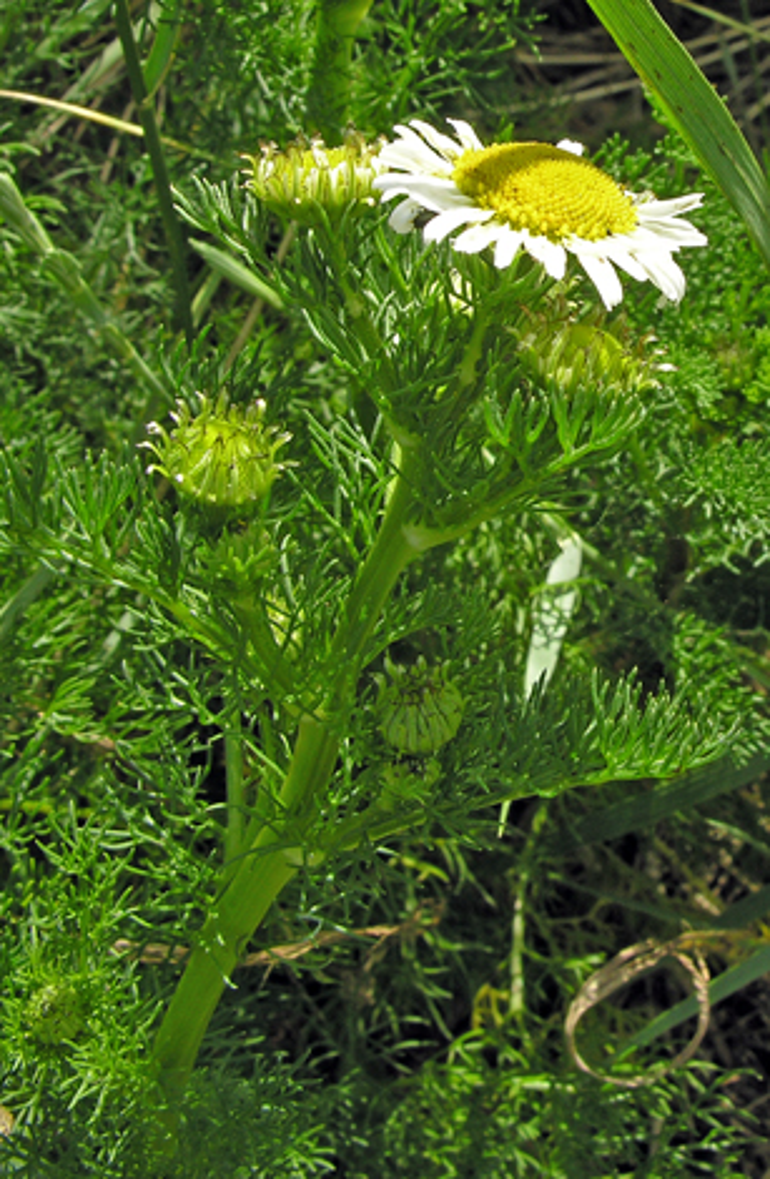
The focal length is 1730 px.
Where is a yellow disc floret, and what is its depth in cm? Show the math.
Pixel: (545, 191)
Edges: (457, 164), (638, 219)
Size in the image = √((638 − 457)² + (219 − 164)²) = 189 px
Real size ≈ 1.8 cm
Distance from the camera = focal length × real size / size in the image = 1730 × 1.8 / 189 = 16.5 cm
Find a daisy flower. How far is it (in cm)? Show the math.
Pixel: (535, 206)
Edges: (379, 159), (703, 244)
Size in the image = √((703 − 379)² + (244 − 159)²) = 335 px
Real size ≈ 3.3 cm
Distance from the camera = focal length × real size / size in the image = 1730 × 3.3 / 335 = 17.0 cm
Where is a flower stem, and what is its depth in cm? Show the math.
Pixel: (284, 816)
Edges: (159, 1122), (410, 455)
Size in the image = √((410 − 159)² + (1122 − 455)²) = 713 px
Real size ≈ 8.2 cm
Distance from the camera = focal length × real size / size in the image = 1730 × 8.2 / 713 = 19.9 cm
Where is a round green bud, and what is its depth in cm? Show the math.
Pixel: (219, 455)
Edges: (149, 430), (279, 472)
Size in the image = √((279 − 149)² + (472 − 430)²) = 137 px
Real size ≈ 1.4 cm
Distance from the camera = focal length × real size / size in the image = 1730 × 1.4 / 137 = 17.7 cm
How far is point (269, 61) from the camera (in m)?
0.26
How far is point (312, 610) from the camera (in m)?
0.19
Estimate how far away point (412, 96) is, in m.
0.26
